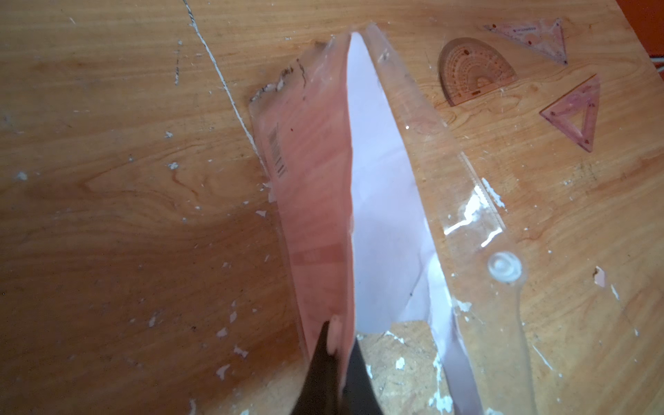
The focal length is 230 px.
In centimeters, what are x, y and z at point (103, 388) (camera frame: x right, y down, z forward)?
(-10.4, 7.9, 10.4)

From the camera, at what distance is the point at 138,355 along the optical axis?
0.110 m

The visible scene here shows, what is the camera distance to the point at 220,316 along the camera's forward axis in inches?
4.81

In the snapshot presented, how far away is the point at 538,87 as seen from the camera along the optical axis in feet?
0.792

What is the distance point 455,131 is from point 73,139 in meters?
0.252

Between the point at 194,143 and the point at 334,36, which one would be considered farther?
the point at 334,36

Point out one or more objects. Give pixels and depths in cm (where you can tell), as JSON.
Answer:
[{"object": "finely ticked clear strip", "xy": [483, 190]}, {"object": "protractor", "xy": [474, 70], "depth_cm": 22.0}]

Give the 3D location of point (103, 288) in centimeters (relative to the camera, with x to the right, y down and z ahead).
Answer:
(-11.3, 4.0, 11.2)

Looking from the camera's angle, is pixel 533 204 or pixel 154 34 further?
pixel 533 204

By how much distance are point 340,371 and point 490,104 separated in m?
0.244

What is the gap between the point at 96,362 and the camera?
0.106m

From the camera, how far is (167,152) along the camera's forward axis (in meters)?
0.134

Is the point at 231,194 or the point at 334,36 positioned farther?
the point at 334,36

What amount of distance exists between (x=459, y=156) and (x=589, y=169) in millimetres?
158

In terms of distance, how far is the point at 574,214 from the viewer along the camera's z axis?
21.1 cm

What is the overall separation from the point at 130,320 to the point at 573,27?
1.660ft

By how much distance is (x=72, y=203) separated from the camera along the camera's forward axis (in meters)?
0.117

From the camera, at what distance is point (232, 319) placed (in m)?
0.123
